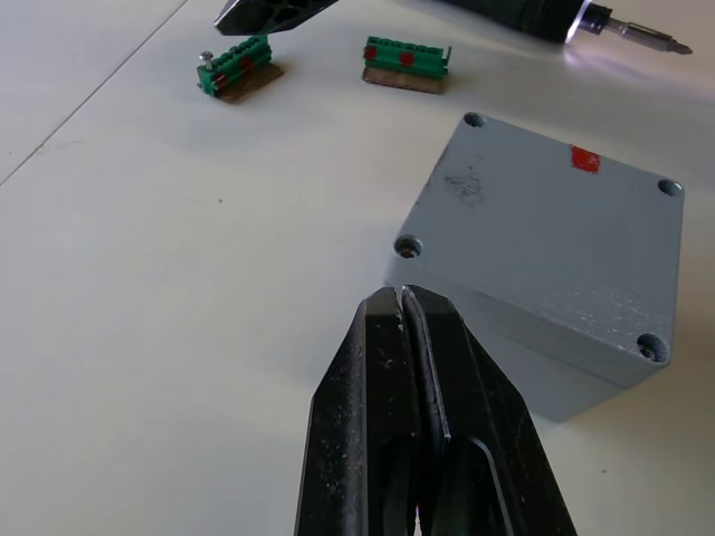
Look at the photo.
1. How much farther from the camera is the spot at pixel column 467, row 59 than the spot at pixel column 394, row 251? Use a full sentence.
The range offset of the spot at pixel column 467, row 59 beyond the spot at pixel column 394, row 251 is 14.5cm.
2. Going by depth from the camera, is the spot at pixel column 608, row 171 the nearer one relative to the spot at pixel column 199, row 120? Answer yes or no.
Yes
3. Please tell me the depth of the spot at pixel column 400, row 51 as seen from the camera. Use a full sentence.
The spot at pixel column 400, row 51 appears at a camera distance of 24.2cm.
4. Where along the depth axis is the spot at pixel column 223, row 82, counting from the camera? Use a full sentence.
The spot at pixel column 223, row 82 is at a depth of 22.7cm.
5. Estimate the camera's range to the spot at pixel column 398, row 65. Use a full sentence.
Along the camera's viewing axis, the spot at pixel column 398, row 65 is 24.3cm out.
6. what's the real distance the spot at pixel column 394, row 251 to the spot at pixel column 608, row 171
Use a full sentence.
The spot at pixel column 608, row 171 lies at a distance from the spot at pixel column 394, row 251 of about 8.1cm.
7. Compute the norm of the vector from the spot at pixel column 223, row 82 to the spot at pixel column 467, row 59. Use a full sentence.
Going straight from the spot at pixel column 223, row 82 to the spot at pixel column 467, row 59 covers 14.4cm.
